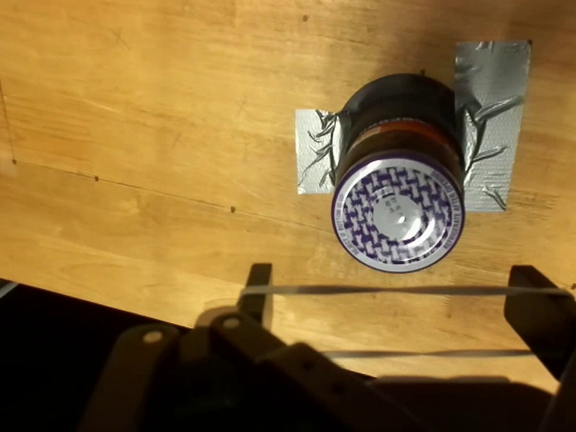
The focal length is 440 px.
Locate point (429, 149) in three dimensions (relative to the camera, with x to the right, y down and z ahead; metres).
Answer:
(0.070, -0.033, 0.216)

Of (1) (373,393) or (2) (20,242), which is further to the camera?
(2) (20,242)

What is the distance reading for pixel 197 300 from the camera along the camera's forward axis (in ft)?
1.497

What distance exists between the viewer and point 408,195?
0.212 meters

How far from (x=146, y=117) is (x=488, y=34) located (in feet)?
0.905

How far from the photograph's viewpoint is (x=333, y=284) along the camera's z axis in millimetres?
409

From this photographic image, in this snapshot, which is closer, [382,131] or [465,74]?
[382,131]

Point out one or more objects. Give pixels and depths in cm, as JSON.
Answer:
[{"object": "thin grey elastic rubber", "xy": [342, 290], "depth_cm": 40.6}]

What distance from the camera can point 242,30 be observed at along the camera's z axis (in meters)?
0.334

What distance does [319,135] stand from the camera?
352mm

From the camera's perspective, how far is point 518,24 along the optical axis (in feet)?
0.942

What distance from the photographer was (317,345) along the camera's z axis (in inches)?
17.46

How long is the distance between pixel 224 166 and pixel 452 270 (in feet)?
0.710

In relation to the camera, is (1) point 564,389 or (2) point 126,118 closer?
(1) point 564,389

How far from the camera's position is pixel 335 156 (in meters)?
0.355

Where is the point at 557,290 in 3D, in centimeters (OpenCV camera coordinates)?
(8.2, 2.3, 13.1)

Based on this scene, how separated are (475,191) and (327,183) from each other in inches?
4.62

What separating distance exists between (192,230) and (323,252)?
126 millimetres
